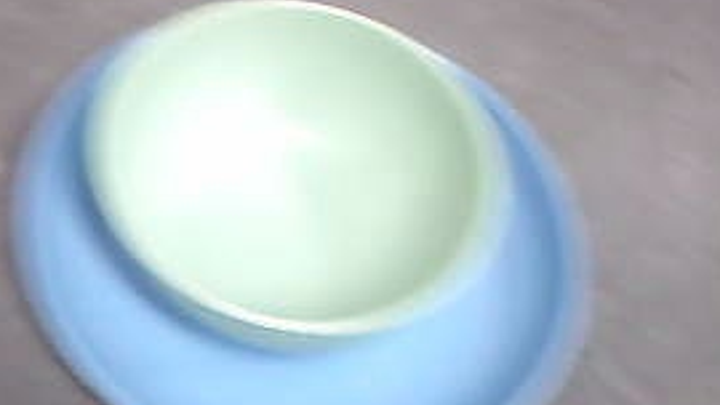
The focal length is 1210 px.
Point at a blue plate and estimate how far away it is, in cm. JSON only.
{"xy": [409, 403], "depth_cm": 41.5}
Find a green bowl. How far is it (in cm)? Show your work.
Location: (297, 166)
Opposite edges: (133, 40), (453, 289)
Apparent size = √((453 − 133)² + (289 − 40)²) = 405 px
Real size ≈ 14.3 cm
Depth = focal length × real size / apparent size = 1210 × 14.3 / 405 = 42.7 cm
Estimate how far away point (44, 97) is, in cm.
48.1
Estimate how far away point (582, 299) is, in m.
0.452
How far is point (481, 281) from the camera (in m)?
0.442
